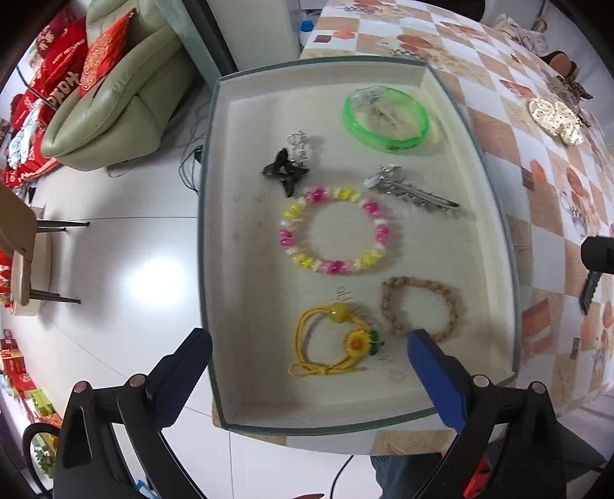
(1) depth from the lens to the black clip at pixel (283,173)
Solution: Around 15.8 cm.
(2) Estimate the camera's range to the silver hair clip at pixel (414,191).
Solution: Around 15.7 cm.
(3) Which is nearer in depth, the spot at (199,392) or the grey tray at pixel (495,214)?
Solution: The grey tray at pixel (495,214).
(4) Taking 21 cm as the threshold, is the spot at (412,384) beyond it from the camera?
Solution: No.
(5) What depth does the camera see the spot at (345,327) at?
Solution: Around 15.3 cm.
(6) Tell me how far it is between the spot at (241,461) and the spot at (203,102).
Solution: Around 162.6 cm.
